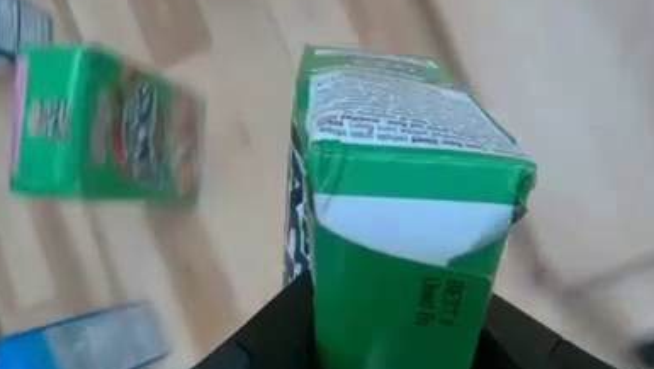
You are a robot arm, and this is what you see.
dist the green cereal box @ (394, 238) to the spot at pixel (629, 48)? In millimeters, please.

~256 mm

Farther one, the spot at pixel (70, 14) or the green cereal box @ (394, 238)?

the spot at pixel (70, 14)

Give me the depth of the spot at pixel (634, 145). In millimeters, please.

~268 mm

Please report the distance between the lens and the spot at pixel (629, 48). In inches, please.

~10.7 in

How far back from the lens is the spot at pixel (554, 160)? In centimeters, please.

~27.6 cm

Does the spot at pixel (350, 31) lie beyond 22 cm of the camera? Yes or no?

yes

